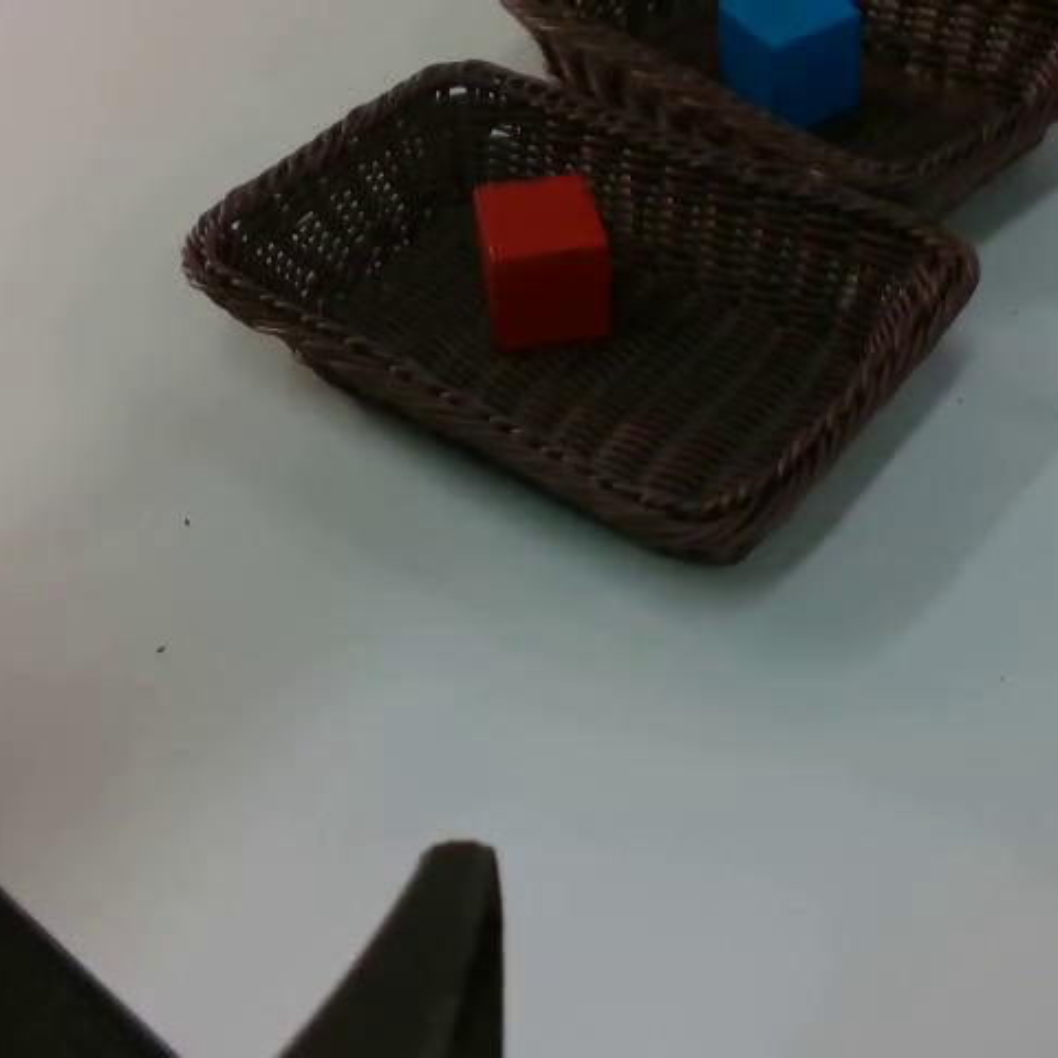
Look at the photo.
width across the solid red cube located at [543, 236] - 5.1 cm
